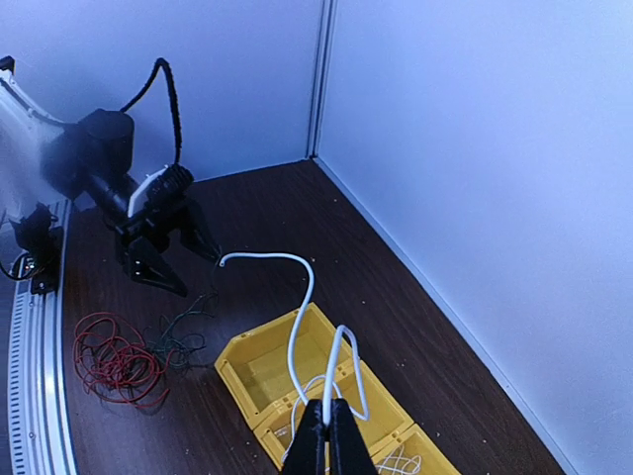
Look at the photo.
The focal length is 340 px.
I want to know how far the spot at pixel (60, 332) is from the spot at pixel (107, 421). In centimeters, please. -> 20.5 cm
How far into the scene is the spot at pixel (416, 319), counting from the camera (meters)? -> 0.608 m
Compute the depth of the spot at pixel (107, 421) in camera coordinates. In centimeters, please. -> 38.8 cm
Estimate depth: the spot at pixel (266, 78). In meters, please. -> 0.804 m
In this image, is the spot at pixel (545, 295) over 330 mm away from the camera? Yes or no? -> Yes
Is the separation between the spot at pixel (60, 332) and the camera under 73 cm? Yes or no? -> Yes
